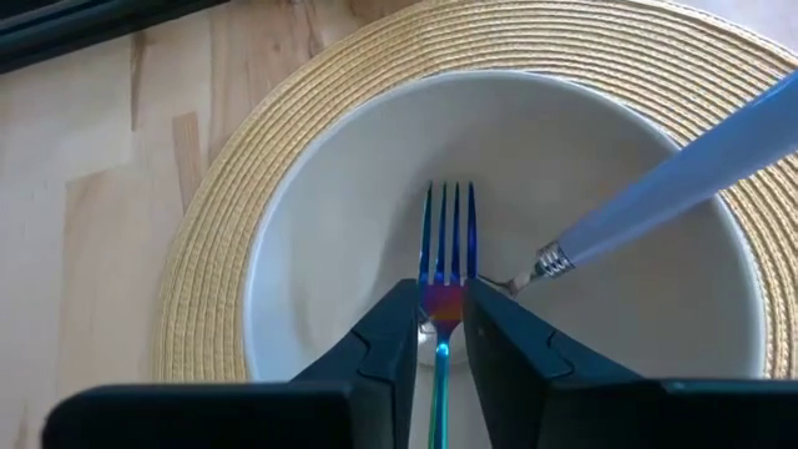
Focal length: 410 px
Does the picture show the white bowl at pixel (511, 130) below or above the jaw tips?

above

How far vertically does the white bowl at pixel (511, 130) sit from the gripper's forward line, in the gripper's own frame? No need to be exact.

up by 4 cm

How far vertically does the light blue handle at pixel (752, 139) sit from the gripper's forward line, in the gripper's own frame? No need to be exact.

up by 4 cm

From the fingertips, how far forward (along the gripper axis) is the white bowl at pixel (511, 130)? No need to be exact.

6 cm

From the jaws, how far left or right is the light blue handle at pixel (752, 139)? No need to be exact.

right by 7 cm

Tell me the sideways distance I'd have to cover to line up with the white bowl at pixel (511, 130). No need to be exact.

right by 3 cm

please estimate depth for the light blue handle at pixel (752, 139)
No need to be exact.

9 cm

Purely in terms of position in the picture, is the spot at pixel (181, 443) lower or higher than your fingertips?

lower

